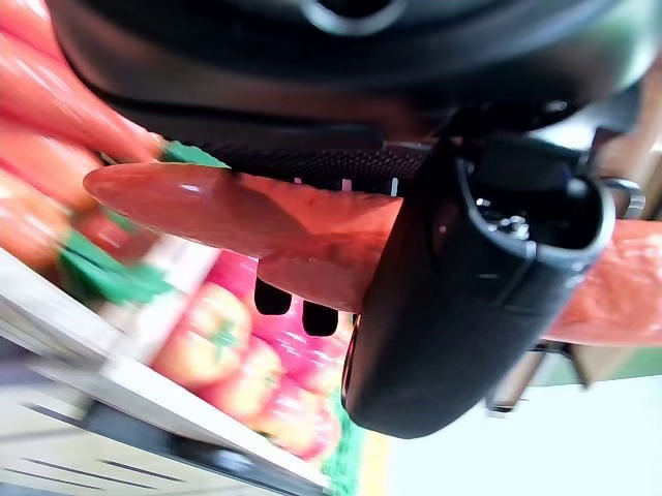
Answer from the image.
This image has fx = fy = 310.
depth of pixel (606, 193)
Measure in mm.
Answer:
It's roughly 61 mm from the lens.
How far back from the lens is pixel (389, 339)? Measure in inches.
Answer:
Somewhere near 3.0 in.
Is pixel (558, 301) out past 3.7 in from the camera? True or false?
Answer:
false
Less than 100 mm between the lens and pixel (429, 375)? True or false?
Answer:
true
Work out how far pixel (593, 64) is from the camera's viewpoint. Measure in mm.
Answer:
The depth is 42 mm.
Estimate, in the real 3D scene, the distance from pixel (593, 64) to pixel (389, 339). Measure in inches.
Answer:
Approximately 2.4 in.
